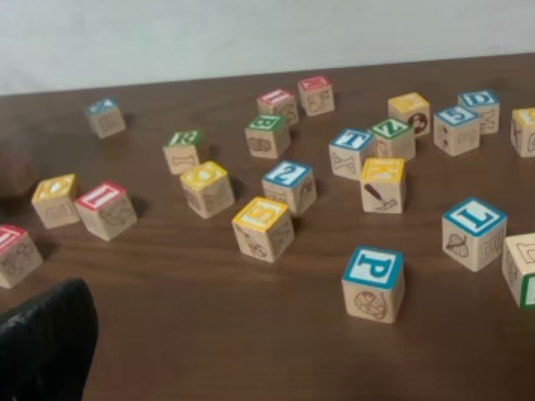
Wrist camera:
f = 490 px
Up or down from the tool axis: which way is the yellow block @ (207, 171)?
In the gripper's own frame, the vertical direction toward the yellow block @ (207, 171) is down.
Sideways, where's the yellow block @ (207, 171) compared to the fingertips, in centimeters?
Best guess: 10.7 cm left.
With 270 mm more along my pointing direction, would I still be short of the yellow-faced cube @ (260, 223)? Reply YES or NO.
NO
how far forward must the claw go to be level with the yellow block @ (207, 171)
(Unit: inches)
11.0 in ahead.
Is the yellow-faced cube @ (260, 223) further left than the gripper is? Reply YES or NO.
YES
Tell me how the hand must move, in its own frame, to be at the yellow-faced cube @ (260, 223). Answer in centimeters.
Go 5.4 cm left, 11.7 cm down and 21.0 cm forward.
